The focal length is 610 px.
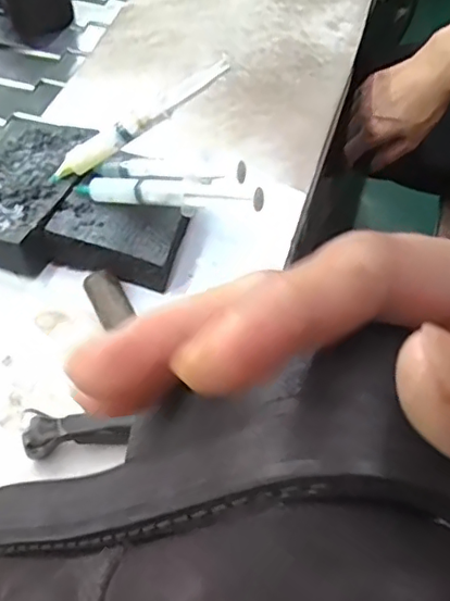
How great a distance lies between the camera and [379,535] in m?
0.115

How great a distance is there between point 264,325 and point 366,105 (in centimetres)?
61.1

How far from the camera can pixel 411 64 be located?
638 millimetres

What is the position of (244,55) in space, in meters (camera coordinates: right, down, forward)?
(0.019, -0.243, 0.620)

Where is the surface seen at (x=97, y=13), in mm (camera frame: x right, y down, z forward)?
(-154, -347, 767)

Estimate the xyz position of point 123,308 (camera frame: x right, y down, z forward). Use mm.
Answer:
(-67, 5, 409)

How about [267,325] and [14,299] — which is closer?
[267,325]

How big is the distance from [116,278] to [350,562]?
1.137 feet

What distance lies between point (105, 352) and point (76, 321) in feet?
0.969

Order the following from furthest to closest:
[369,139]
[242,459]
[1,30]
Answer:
[1,30], [369,139], [242,459]

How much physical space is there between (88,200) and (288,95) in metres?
0.243

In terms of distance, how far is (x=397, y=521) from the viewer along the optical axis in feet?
0.383

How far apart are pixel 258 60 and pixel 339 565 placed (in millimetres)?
580

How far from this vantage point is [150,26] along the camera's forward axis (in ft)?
2.147

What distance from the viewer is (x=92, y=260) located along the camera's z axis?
0.435m

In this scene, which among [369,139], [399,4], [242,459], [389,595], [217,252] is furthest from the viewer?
[399,4]

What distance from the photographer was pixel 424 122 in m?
0.641

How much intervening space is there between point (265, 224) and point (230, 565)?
375 millimetres

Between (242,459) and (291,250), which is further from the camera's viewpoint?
(291,250)

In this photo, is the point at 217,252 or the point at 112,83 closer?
the point at 217,252

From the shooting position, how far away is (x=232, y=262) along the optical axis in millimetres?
457

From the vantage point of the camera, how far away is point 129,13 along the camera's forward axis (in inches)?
26.70

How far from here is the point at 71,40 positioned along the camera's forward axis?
2.461ft
